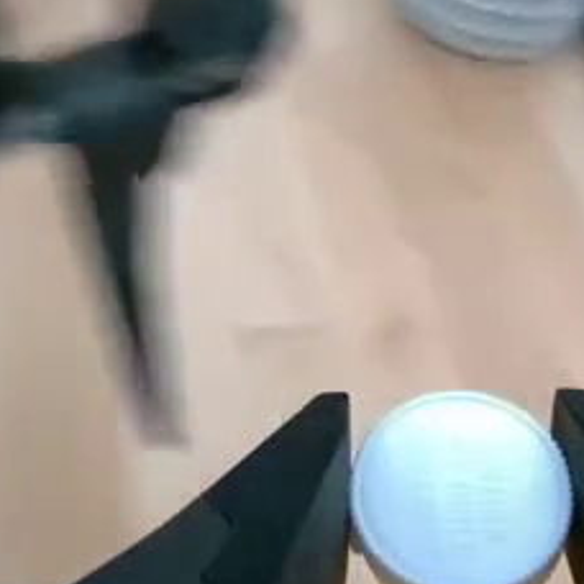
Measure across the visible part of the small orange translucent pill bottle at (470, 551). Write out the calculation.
Real span ≈ 2.1 cm
Endpoints: (362, 551), (559, 551)
Span in pixels = 559 − 362 = 197 px
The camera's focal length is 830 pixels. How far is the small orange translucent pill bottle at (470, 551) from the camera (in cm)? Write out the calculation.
Depth = focal length × real span ÷ span in pixels = 830 × 2.1 ÷ 197 = 8.8 cm
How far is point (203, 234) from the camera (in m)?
0.380
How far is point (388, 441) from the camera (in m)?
0.099
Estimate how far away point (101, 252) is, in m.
0.186
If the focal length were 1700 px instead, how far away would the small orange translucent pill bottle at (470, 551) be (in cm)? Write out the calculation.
Depth = focal length × real span ÷ span in pixels = 1700 × 2.1 ÷ 197 = 18.1 cm
